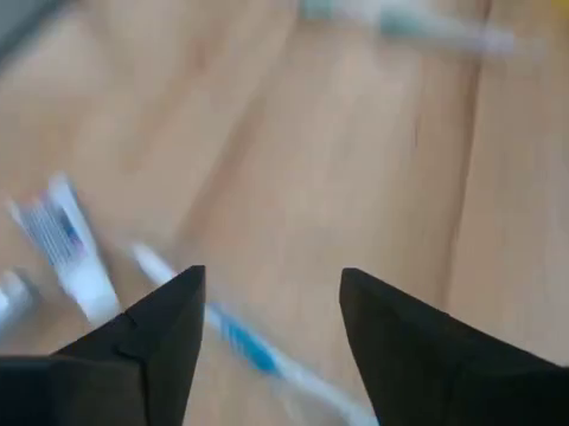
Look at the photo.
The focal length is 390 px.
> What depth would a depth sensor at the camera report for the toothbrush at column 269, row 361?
17.4 centimeters
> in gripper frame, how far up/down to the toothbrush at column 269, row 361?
6.8 centimeters down
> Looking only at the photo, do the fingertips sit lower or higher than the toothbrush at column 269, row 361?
higher
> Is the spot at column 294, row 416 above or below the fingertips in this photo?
below
